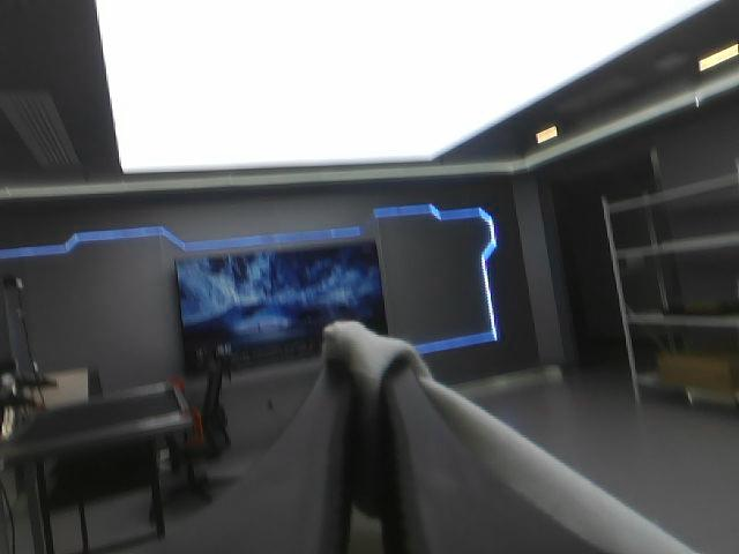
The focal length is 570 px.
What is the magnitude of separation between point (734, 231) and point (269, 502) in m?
5.30

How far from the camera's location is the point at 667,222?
5.14 meters

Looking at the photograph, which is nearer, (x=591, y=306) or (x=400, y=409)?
(x=400, y=409)

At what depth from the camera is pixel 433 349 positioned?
5930mm

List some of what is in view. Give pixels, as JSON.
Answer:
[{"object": "T-shirt", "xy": [360, 337]}]

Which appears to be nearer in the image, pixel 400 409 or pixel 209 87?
pixel 400 409

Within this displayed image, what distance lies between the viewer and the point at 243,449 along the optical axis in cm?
510.8

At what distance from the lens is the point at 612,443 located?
149.24 inches

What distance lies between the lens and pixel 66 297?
5235 mm

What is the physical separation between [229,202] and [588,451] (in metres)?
4.10

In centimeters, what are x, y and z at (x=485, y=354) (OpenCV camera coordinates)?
(129.2, 114.1, 612.1)

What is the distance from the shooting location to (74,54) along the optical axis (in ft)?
9.75

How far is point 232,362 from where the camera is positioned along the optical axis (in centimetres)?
546.1

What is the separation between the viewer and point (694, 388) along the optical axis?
432.9 cm

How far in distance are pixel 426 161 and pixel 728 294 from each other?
3.15 meters

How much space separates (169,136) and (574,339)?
4583mm

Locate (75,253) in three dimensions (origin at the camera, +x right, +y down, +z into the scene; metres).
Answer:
(-2.689, 0.044, 5.357)

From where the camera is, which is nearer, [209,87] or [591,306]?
[209,87]
